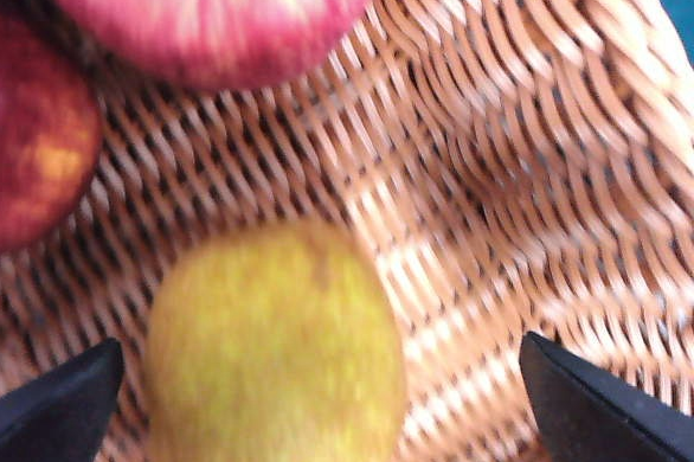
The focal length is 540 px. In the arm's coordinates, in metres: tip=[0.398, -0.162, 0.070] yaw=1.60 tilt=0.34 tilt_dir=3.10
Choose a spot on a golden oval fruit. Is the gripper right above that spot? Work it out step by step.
Golden oval fruit: at (276, 364)
Where the gripper would land: (328, 350)
Error right in the picture ≈ -0.011 m
Error up in the picture ≈ 0.000 m
Picture right, in the arm's axes = (cos(yaw), sin(yaw)) = (cos(1.60), sin(1.60)) = (-0.029, 1.000)
Picture up, in the arm's axes = (-sin(yaw), cos(yaw)) = (-1.000, -0.029)
Move = error right * picture right + error up * picture up = -0.011 * (-0.029, 1.000) + 0.000 * (-1.000, -0.029) = (0.000, -0.011) m
New position = tip + move = (0.398, -0.162) + (0.000, -0.011) = (0.398, -0.173) m
Distance to move = sqrt(0.000^2 + (-0.011)^2) = 0.011 m
Lined up (within 0.02 m)? 0.011 < 0.02, so yes
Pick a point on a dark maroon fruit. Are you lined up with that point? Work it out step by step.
Dark maroon fruit: at (1, 138)
Where the gripper would land: (328, 350)
Error right in the picture ≈ -0.062 m
Error up in the picture ≈ 0.046 m
Picture right, in the arm's axes = (cos(yaw), sin(yaw)) = (cos(1.60), sin(1.60)) = (-0.029, 1.000)
Picture up, in the arm's axes = (-sin(yaw), cos(yaw)) = (-1.000, -0.029)
Move = error right * picture right + error up * picture up = -0.062 * (-0.029, 1.000) + 0.046 * (-1.000, -0.029) = (-0.044, -0.063) m
New position = tip + move = (0.398, -0.162) + (-0.044, -0.063) = (0.354, -0.225) m
Distance to move = sqrt((-0.044)^2 + (-0.063)^2) = 0.077 m
Lined up (within 0.02 m)? 0.077 >= 0.02, so no
